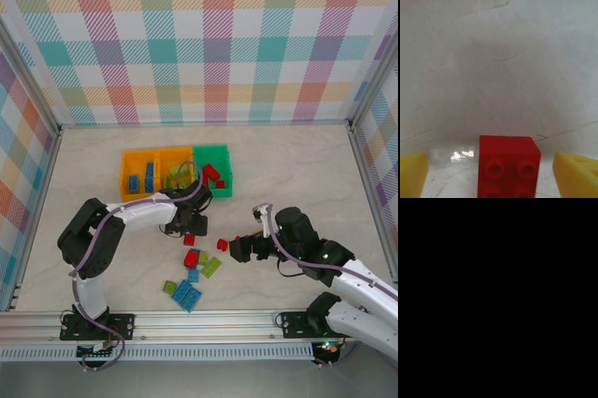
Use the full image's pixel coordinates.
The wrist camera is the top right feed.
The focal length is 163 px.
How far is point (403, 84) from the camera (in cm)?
9.0
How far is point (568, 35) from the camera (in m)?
0.09
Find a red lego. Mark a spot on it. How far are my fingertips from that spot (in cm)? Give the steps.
Where the fingertips would meet: pixel (490, 160), depth ≈ 9.3 cm
Red lego: pixel (508, 165), depth ≈ 8.1 cm
Forward = object depth − fingertip depth = 8.1 − 9.3 = -1.2 cm
Right of the fingertips ≈ 0.9 cm
Down from the fingertips ≈ -0.2 cm
Total distance = √(forward² + right² + down²) = √((-1.2)² + 0.9² + (-0.2)²) = 1.5 cm
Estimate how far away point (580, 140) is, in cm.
10.2
